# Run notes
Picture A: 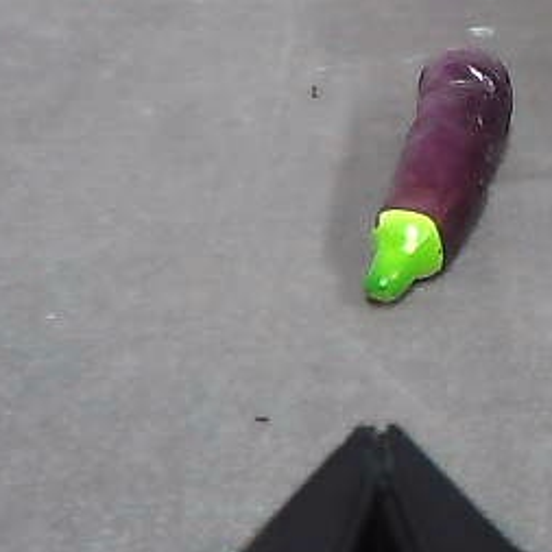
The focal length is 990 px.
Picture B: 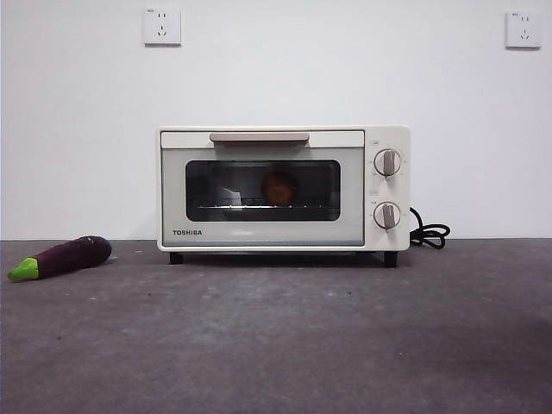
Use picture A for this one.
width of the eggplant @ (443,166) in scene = 4 centimetres
